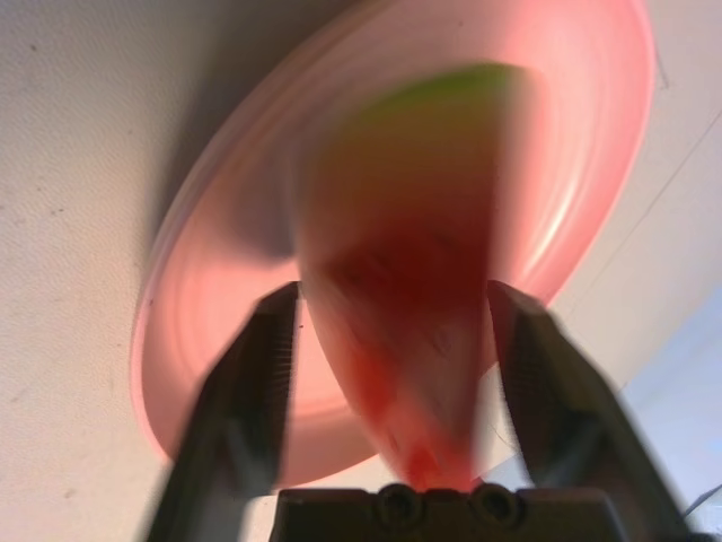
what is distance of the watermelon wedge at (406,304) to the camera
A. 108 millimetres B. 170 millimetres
A
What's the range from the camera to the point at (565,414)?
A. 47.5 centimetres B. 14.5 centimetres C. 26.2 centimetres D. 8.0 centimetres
D
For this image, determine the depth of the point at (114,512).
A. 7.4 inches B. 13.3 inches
A
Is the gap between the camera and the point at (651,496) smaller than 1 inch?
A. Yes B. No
B
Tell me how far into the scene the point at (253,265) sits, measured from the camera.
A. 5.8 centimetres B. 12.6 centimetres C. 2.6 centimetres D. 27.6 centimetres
B
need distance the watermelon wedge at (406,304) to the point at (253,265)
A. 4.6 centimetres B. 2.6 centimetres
A
